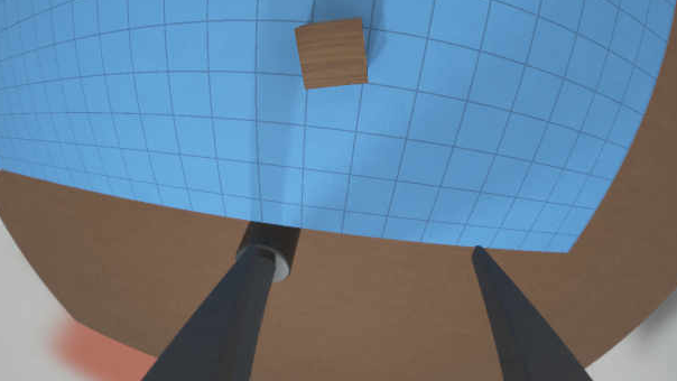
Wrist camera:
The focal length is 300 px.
Between the cube at <332, 53> and point <671, 101>, what's closest to the camera?
Answer:
The cube at <332, 53>
Which of point <298, 309> and point <213, 17> is at the greater distance from the camera?
Answer:
Point <298, 309>
Tell me the distance from the viewpoint to point <387, 110>. In centimeters, please.
Answer:
30.8 centimetres
For this image, determine the depth of point <509, 26>. In centimeters, please.
Answer:
23.8 centimetres
Estimate the distance from the camera to point <580, 135>. In centimeters, please.
Answer:
29.2 centimetres
